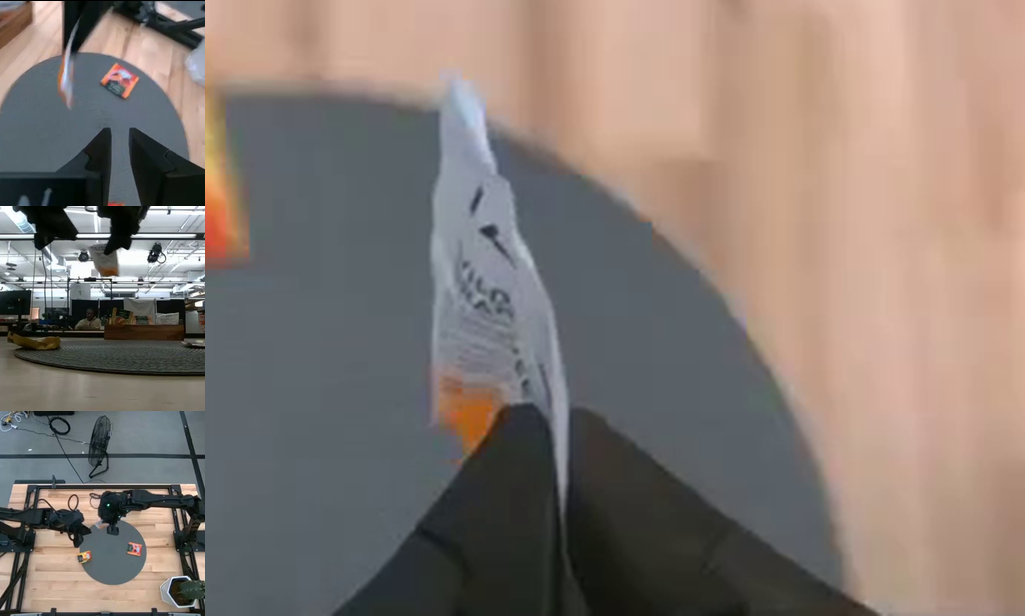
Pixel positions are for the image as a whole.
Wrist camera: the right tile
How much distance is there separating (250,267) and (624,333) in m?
0.125

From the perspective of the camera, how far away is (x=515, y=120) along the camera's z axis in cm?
32.6

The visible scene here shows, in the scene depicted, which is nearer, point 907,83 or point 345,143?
point 345,143

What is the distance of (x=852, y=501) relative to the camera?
0.317 meters

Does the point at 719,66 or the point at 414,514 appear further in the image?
the point at 719,66

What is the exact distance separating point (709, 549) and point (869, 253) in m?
0.271

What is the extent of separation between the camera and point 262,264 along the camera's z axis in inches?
12.01

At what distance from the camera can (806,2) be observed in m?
0.346

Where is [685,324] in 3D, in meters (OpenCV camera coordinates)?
(0.021, 0.005, 0.318)

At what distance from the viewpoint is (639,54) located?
0.335m

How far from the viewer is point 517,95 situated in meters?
0.328

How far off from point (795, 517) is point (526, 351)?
0.217 meters

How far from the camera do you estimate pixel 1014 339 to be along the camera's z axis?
0.332m

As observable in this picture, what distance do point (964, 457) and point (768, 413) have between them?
0.062m

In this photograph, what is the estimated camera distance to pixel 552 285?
31.5cm

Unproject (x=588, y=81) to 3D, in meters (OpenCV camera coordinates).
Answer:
(-0.010, -0.078, 0.331)

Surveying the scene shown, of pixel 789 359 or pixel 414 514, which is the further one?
pixel 789 359
